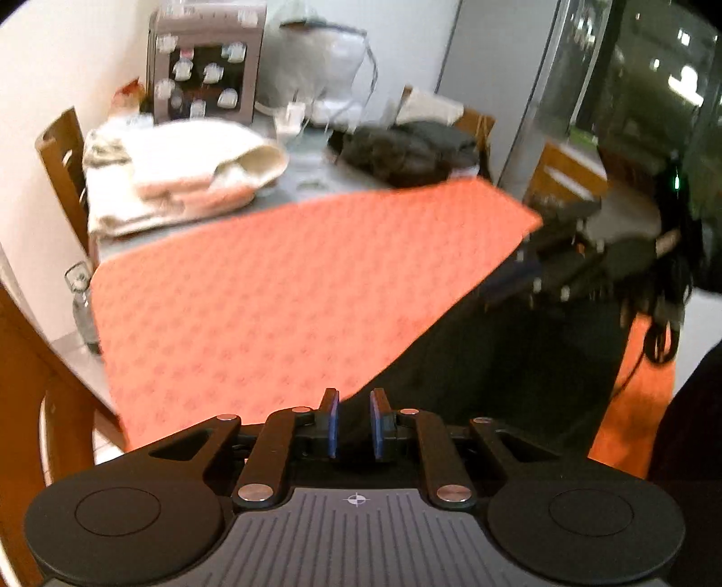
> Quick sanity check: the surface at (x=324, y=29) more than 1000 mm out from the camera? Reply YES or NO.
NO
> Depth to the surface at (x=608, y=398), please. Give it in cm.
29.9 cm
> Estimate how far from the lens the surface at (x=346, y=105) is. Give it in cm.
77.4 cm
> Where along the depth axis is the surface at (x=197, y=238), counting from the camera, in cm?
38.1 cm
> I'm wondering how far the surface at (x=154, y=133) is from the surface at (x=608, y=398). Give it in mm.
730 mm
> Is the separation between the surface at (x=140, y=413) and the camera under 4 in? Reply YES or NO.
NO
